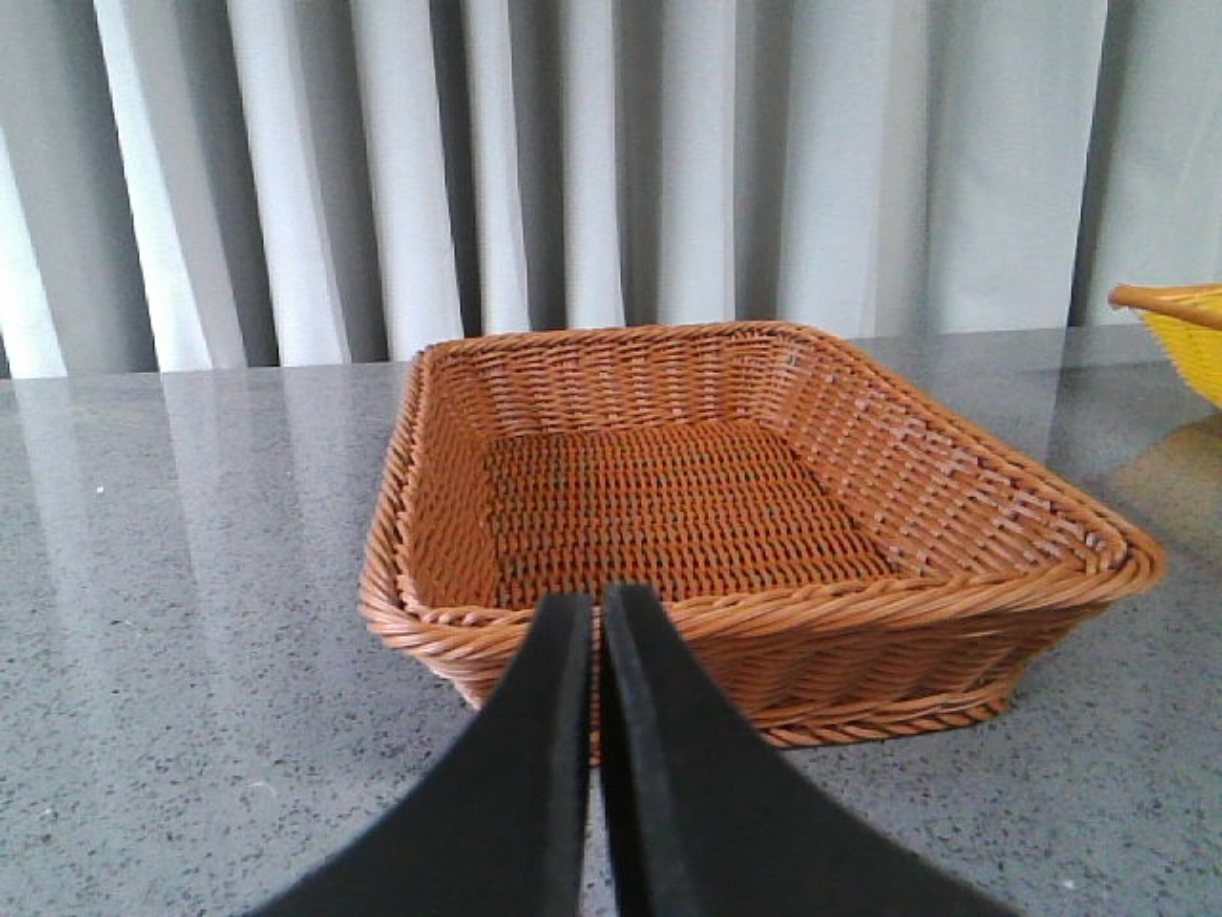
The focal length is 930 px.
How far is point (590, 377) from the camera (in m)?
0.556
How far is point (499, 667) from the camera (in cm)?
24.7
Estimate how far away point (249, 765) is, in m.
0.297
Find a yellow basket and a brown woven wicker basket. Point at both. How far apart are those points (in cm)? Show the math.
Yellow basket: pixel (1180, 316), depth ≈ 56.1 cm
Brown woven wicker basket: pixel (863, 562), depth ≈ 39.8 cm
Difference in the image plane ≈ 26.1 cm
Depth difference = 56.1 - 39.8 = 16.3 cm
Total distance = sqrt(difference in the image plane^2 + depth difference^2) = sqrt(26.1^2 + 16.3^2) = 30.8 cm
